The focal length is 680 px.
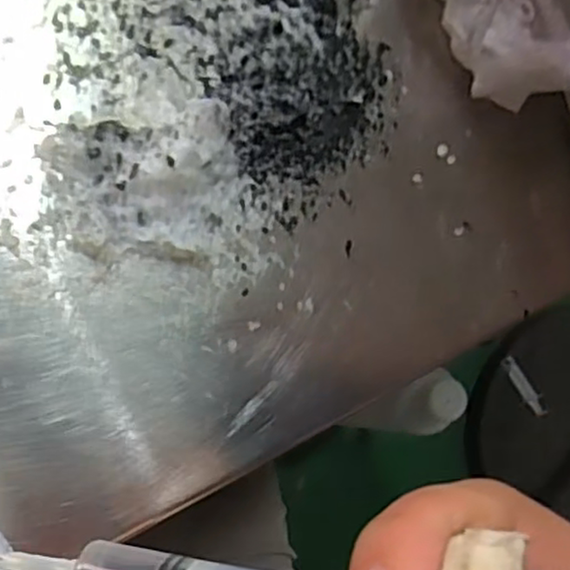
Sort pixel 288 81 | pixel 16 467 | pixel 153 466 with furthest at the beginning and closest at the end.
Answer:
1. pixel 288 81
2. pixel 153 466
3. pixel 16 467

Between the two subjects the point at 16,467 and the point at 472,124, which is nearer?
the point at 16,467

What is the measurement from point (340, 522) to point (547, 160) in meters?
0.857

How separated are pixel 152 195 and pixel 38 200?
1.47 inches

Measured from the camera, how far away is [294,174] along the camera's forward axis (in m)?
0.262

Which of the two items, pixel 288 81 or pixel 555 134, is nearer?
pixel 288 81

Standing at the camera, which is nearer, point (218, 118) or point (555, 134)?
point (218, 118)

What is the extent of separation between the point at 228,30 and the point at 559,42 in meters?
0.111

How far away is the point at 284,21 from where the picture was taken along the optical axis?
26.0 centimetres

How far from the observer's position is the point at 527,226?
304 millimetres

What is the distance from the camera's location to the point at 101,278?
0.227 m

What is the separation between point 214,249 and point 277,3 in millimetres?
86

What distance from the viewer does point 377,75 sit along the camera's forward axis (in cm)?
28.1

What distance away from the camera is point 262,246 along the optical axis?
25.4 cm

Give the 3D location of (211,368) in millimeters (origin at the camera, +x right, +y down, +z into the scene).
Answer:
(-27, 30, 242)

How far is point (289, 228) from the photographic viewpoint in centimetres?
25.9

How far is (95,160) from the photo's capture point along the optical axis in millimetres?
228

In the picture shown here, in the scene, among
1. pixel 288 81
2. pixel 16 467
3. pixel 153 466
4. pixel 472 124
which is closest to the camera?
pixel 16 467

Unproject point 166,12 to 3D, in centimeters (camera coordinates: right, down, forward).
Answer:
(-4.3, -8.8, 24.9)

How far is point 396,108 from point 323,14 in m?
0.042

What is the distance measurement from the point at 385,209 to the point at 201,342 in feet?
0.284

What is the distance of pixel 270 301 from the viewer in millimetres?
253

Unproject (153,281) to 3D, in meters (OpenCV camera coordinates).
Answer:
(-0.046, 0.000, 0.234)
